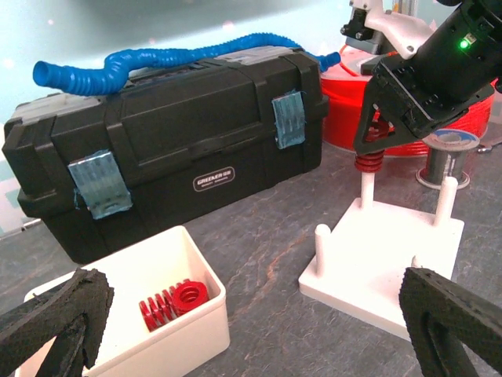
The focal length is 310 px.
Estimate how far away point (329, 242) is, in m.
0.27
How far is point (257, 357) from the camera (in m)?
0.26
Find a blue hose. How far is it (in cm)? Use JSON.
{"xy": [79, 82], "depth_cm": 32.2}
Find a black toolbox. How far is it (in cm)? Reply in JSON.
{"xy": [114, 169], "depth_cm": 33.8}
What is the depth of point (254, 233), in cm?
39.7
